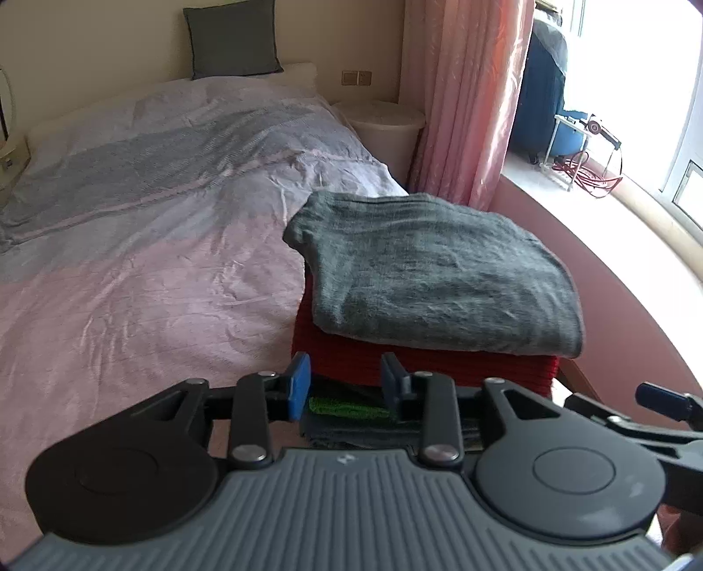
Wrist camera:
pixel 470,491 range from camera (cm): 4.9
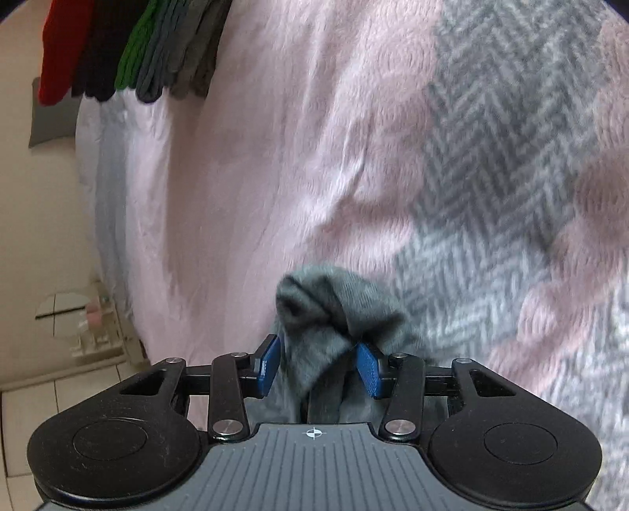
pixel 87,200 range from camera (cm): 111.1
